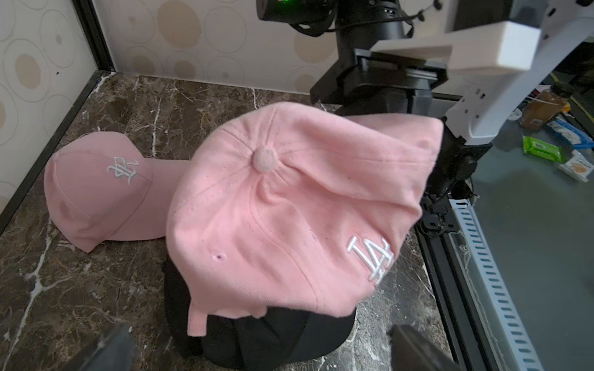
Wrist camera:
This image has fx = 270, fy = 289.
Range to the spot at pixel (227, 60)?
70.0 cm
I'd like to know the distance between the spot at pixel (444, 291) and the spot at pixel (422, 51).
41.5 cm
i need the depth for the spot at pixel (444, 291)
48.9 cm
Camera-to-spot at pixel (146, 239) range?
41.3 cm
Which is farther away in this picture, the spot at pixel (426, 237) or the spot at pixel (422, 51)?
The spot at pixel (426, 237)
